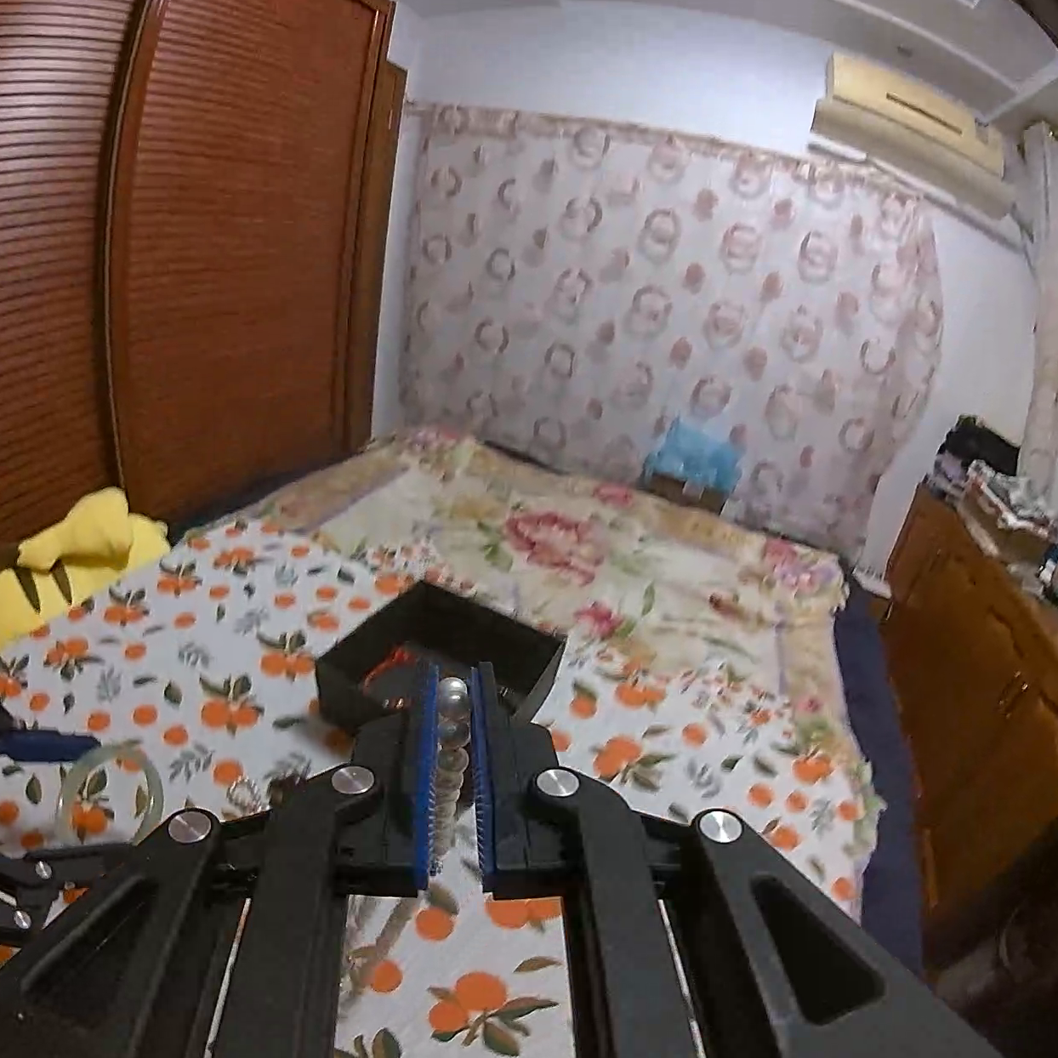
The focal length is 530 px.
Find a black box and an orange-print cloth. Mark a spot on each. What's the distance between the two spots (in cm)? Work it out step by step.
Black box: at (435, 622), depth ≈ 42.0 cm
Orange-print cloth: at (194, 661), depth ≈ 38.5 cm
Gap in the image plane ≈ 20.0 cm
Depth gap = 42.0 − 38.5 = 3.5 cm
Straight-line distance = √(gap in the image plane² + depth gap²) = √(20.0² + 3.5²) = 20.3 cm
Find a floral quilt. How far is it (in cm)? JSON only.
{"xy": [510, 534], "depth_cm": 122.1}
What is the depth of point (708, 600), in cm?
105.1
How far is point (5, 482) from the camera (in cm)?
66.4
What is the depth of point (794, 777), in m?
0.322
